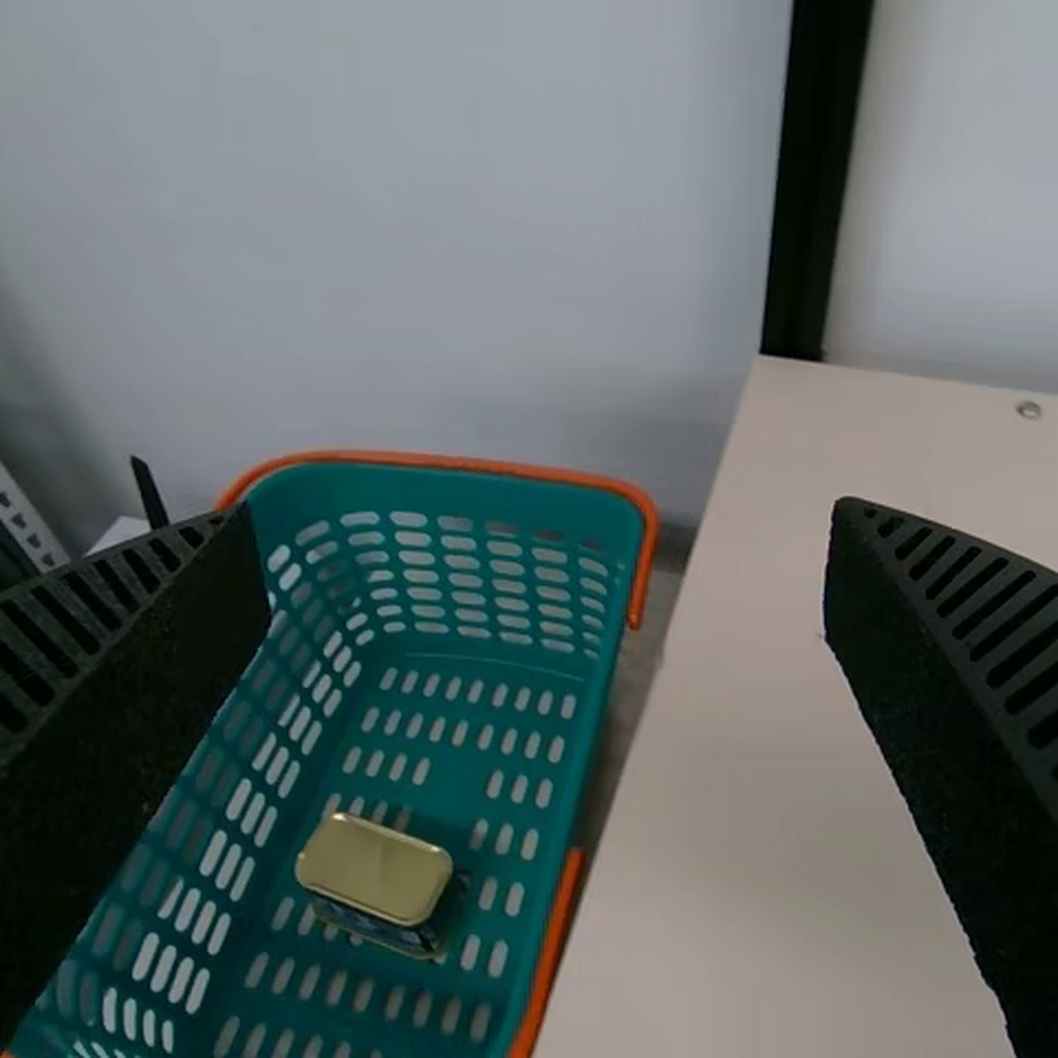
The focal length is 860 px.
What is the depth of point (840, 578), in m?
0.125
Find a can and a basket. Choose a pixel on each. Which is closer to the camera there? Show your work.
Can: pixel (375, 867), depth ≈ 50.2 cm
Basket: pixel (371, 660), depth ≈ 66.3 cm
Depths: 50.2 < 66.3
Closer to the camera: can
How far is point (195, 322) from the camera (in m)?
0.740
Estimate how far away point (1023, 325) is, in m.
0.545
